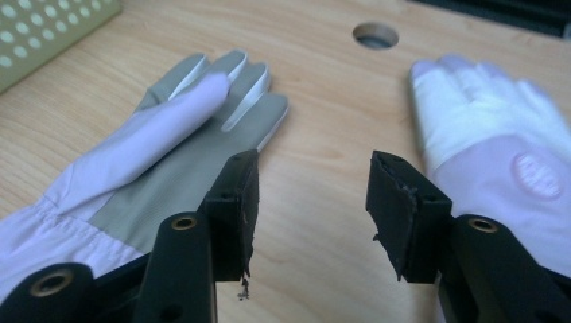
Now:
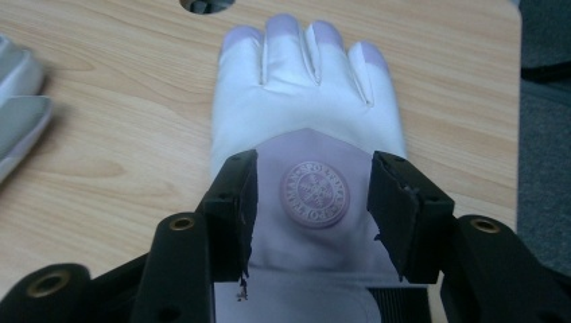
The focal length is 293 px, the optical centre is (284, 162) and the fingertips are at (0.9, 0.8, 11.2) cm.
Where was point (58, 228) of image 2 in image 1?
[300, 190]
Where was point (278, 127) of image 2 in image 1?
[492, 130]
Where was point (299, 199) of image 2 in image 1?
[530, 178]
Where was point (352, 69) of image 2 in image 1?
[526, 98]
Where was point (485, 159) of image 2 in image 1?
out of view
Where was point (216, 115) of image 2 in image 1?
[428, 121]
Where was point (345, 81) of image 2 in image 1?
[526, 106]
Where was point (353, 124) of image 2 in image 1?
[544, 136]
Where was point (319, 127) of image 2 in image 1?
[525, 134]
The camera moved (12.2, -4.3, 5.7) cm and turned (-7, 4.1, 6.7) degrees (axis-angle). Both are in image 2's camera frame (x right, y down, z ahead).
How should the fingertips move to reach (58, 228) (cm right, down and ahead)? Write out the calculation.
Match in image 1: (300, 190)
Lens distortion: small
With the camera's turn undone = (300, 190) rotated by (7, -4.1, -6.7) degrees = (280, 153)
Parallax in x = 280 - 58 = 222 px
Pixels from centre = 280 - 284 = -4 px
Depth = (focal length × move right - pixels from centre × move ahead) / parallax = (293 × 12.2 - (-4) × 5.7) / 222 = (3574.6 - (-22.8)) / 222 = 3597.4 / 222 = 16.2 cm
Right of the camera = (x - centre x) × depth / focal length = (58 - 284) × 16.2 / 293 = -12.5 cm
Down from the camera = (y - centre y) × depth / focal length = (228 - 162) × 16.2 / 293 = 3.6 cm
From the fingertips = (right, down, depth) - fingertips = (-12.5, 3.6, 16.2) - (0.9, 0.8, 11.2) = (-13.4, 2.8, 5.0) cm
Is that point where the fingertips would close? no
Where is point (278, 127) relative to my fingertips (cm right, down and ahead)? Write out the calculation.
Match in image 1: (492, 130)
Lens distortion: small
With the camera's turn undone = (492, 130) rotated by (7, -4.1, -6.7) degrees = (460, 73)
Parallax in x = 460 - 278 = 182 px
Pixels from centre = 460 - 284 = 176 px
Depth = (focal length × move right - pixels from centre × move ahead) / parallax = (293 × 12.2 - 176 × 5.7) / 182 = (3574.6 - 1003.2) / 182 = 2571.4 / 182 = 14.1 cm
Right of the camera = (x - centre x) × depth / focal length = (278 - 284) × 14.1 / 293 = -0.3 cm
Down from the camera = (y - centre y) × depth / focal length = (127 - 162) × 14.1 / 293 = -1.7 cm
From the fingertips = (right, down, depth) - fingertips = (-0.3, -1.7, 14.1) - (0.9, 0.8, 11.2) = (-1.2, -2.5, 2.9) cm
Is that point where the fingertips would close? no
